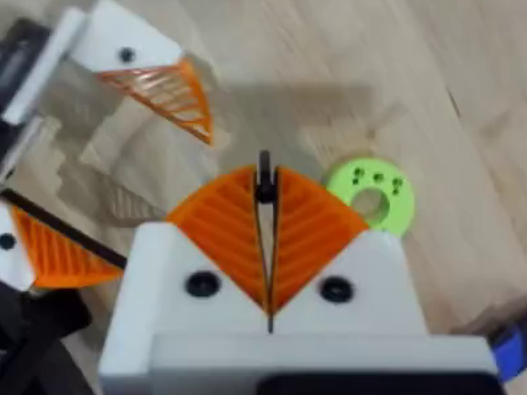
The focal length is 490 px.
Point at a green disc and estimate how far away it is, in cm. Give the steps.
Pixel: (365, 176)
Edges: (345, 164), (410, 220)
Span in the image = √((410 - 345)² + (220 - 164)²) = 86 px
Actual span ≈ 8.5 cm
Distance = focal length × actual span / span in the image = 490 × 8.5 / 86 = 48.4 cm
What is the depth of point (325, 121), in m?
0.466
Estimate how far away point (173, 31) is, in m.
0.445
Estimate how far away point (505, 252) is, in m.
0.498
